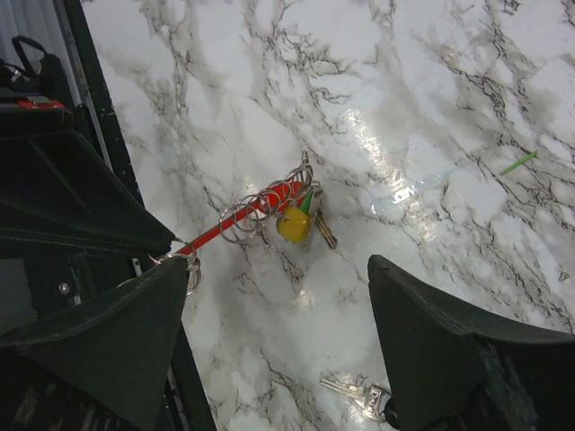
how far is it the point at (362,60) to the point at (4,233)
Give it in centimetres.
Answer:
Just about 27.3 centimetres.
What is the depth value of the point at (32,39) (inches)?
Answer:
Maybe 18.0 inches.
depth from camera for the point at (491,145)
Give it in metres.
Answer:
Estimated at 0.251 metres.
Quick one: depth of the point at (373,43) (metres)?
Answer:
Close to 0.296 metres.
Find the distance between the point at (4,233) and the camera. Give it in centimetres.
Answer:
Estimated at 14.3 centimetres.
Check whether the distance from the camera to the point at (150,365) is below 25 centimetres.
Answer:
Yes.
